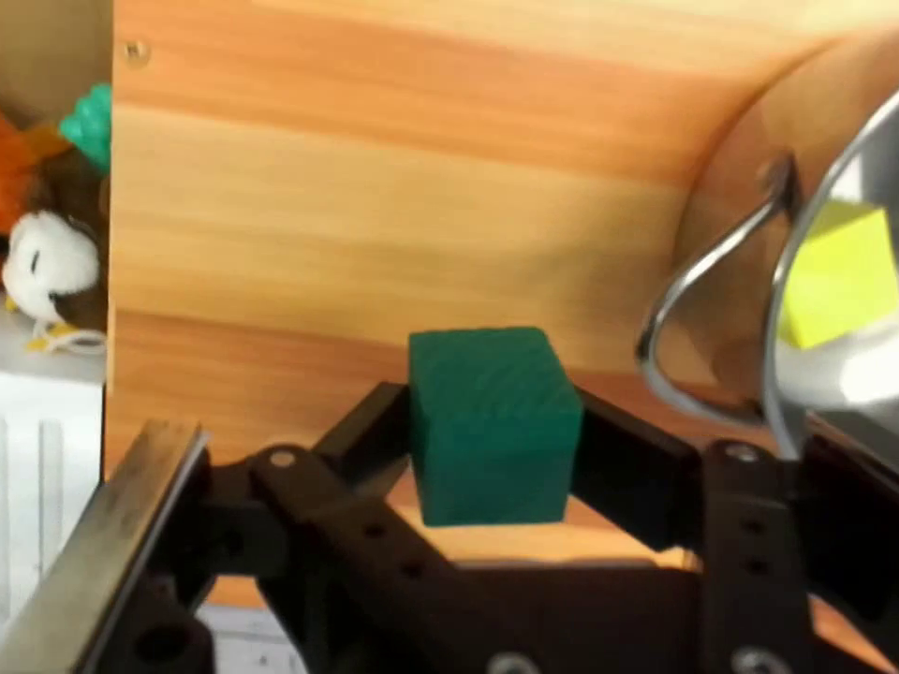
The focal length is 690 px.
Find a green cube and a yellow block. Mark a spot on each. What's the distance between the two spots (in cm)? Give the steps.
Green cube: pixel (495, 401), depth ≈ 13.4 cm
Yellow block: pixel (840, 291), depth ≈ 18.7 cm
Gap across the image ≈ 10.7 cm
Depth gap = 18.7 − 13.4 = 5.3 cm
Straight-line distance = √(gap across the image² + depth gap²) = √(10.7² + 5.3²) = 11.9 cm
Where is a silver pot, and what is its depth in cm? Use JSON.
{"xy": [848, 134], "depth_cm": 14.2}
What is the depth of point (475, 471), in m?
0.13
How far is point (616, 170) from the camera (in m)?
0.20
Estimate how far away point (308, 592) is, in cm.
10.4
